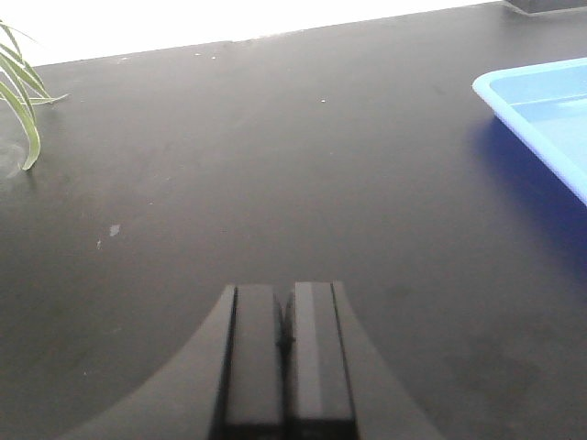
Point to a matte black worktop. If it isn't there, say "none". (x=274, y=137)
Give a pixel on the blue tray, and its distance along the optical axis in millimeters. If it isn't there, say "none". (x=515, y=92), 438mm
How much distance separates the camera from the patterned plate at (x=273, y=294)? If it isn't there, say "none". none
Measured from the camera, is the point at (x=443, y=251) farther than the point at (x=312, y=287)? Reply YES or NO. YES
